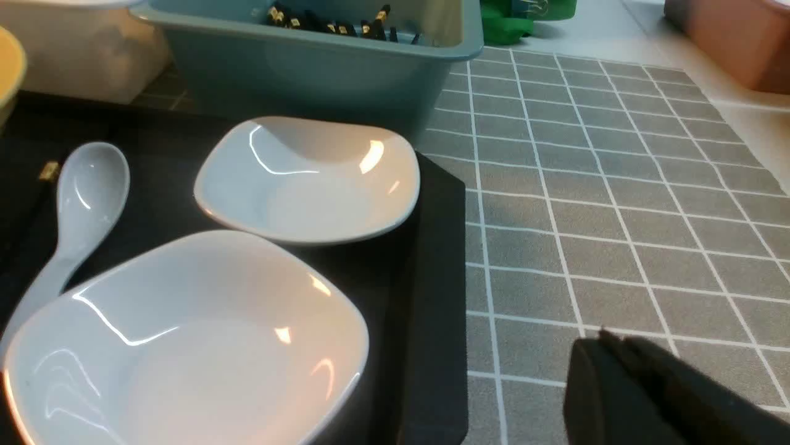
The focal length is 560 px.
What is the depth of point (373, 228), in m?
0.298
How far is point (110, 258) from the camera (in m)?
0.310
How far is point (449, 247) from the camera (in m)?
0.303
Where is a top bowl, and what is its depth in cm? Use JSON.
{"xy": [305, 181], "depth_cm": 37.0}
